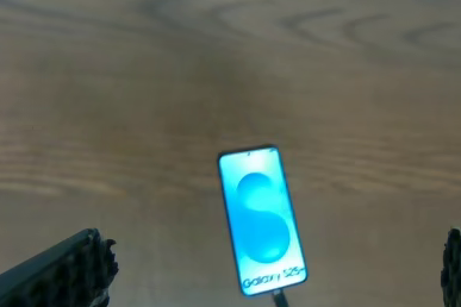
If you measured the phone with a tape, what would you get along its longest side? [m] 0.157 m.
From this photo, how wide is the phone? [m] 0.074 m.
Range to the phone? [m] 0.427 m.
